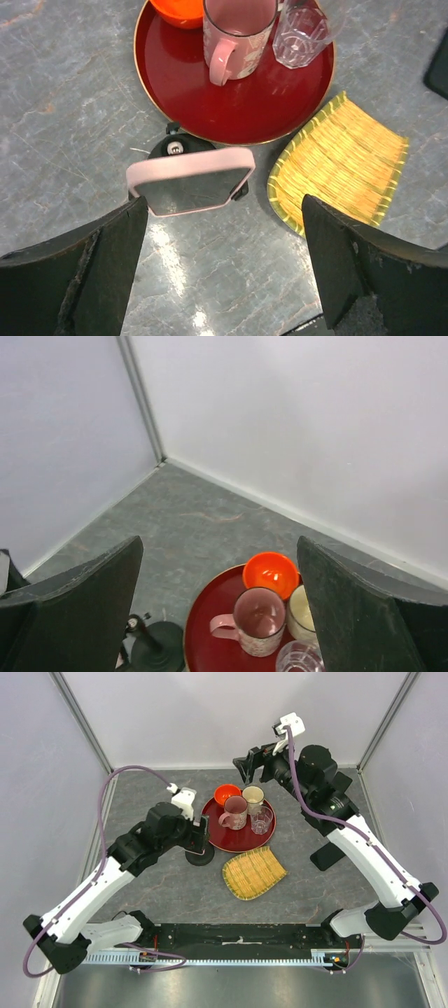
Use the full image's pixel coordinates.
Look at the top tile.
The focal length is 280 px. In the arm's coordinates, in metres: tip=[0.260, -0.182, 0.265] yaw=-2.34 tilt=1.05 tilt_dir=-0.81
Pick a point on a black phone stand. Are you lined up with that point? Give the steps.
Black phone stand: pixel (179, 147)
Going straight down, the gripper lands at: (215, 210)
Gap right in the picture ≈ -0.035 m
Gap up in the picture ≈ 0.050 m
Picture right, in the arm's axes = (cos(yaw), sin(yaw)) = (cos(-2.34), sin(-2.34)) = (-0.696, -0.718)
Picture up, in the arm's axes = (-sin(yaw), cos(yaw)) = (0.718, -0.696)
Move = gap right * picture right + gap up * picture up = -0.035 * (-0.696, -0.718) + 0.050 * (0.718, -0.696) = (0.060, -0.010) m
New position = tip + move = (0.260, -0.182) + (0.060, -0.010) = (0.320, -0.192) m
Distance to move = sqrt(0.060^2 + (-0.010)^2) = 0.061 m
Lined up (within 0.02 m)? 0.061 >= 0.02, so no
